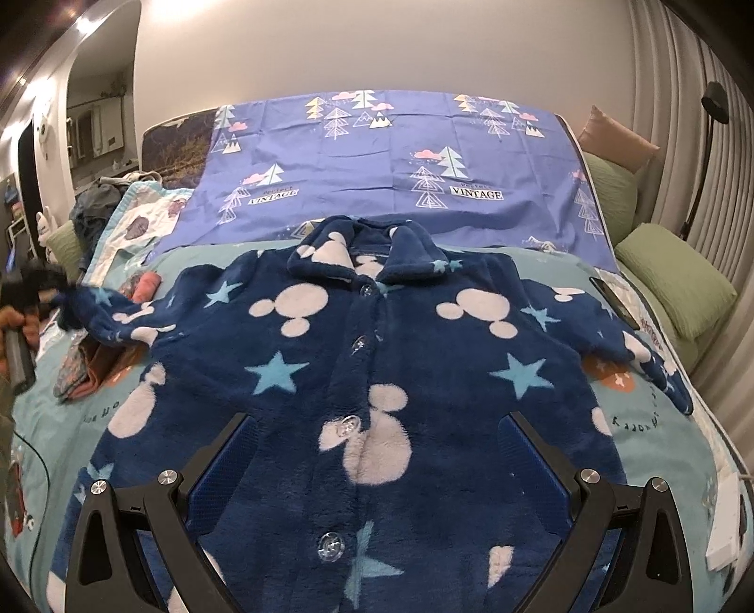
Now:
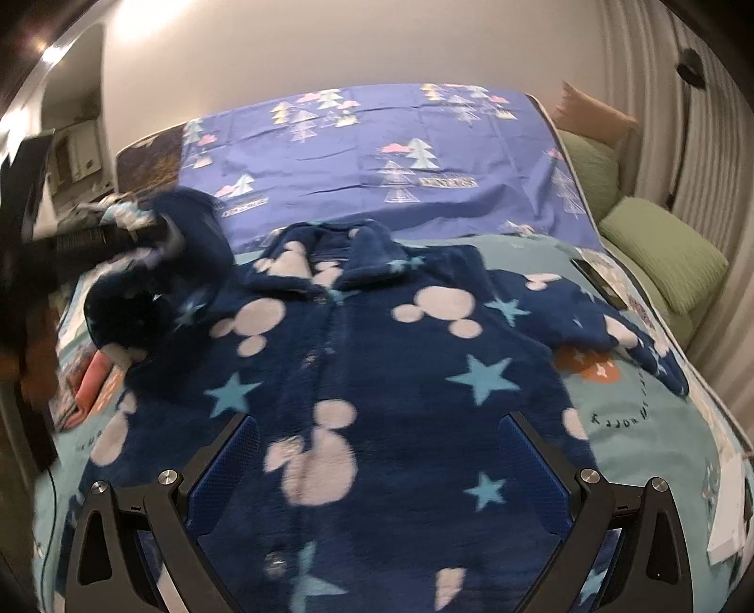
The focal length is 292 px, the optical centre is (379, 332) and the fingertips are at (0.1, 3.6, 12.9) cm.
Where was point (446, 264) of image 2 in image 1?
[484, 269]
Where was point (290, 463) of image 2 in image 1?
[349, 441]
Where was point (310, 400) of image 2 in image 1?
[364, 383]
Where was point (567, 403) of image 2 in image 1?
[594, 403]
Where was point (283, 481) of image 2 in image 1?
[343, 458]
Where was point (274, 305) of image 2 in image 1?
[317, 291]
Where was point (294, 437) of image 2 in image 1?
[349, 417]
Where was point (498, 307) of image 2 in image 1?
[532, 313]
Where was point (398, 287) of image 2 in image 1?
[439, 286]
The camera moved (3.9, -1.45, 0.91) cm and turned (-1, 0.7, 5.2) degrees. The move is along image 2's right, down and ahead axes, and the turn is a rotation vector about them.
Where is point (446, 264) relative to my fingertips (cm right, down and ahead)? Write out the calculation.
In image 1: (484, 269)
Lens distortion: too large to triangulate
Depth by eye ≈ 33.4 cm
Right of the camera ≈ 7.9 cm
Down from the camera ≈ -8.1 cm
Offset = (right, down, depth) - fingertips = (7.9, -8.1, 33.4) - (0.1, 3.6, 12.9) = (7.8, -11.7, 20.5) cm
If I closed now, would that point be between the fingertips? no
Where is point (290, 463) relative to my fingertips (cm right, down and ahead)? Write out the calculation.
In image 1: (349, 441)
Lens distortion: too large to triangulate
Depth by eye ≈ 15.7 cm
Right of the camera ≈ -5.3 cm
Down from the camera ≈ 7.9 cm
Offset = (right, down, depth) - fingertips = (-5.3, 7.9, 15.7) - (0.1, 3.6, 12.9) = (-5.4, 4.3, 2.8) cm
If I closed now, would that point be between the fingertips? no
